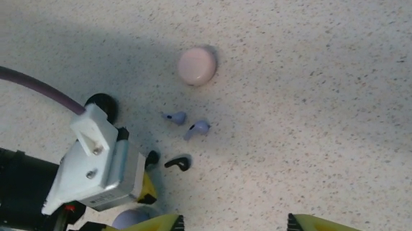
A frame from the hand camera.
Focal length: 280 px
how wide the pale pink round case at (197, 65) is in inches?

Around 1.9 inches

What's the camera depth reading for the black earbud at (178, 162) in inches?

Around 12.6 inches

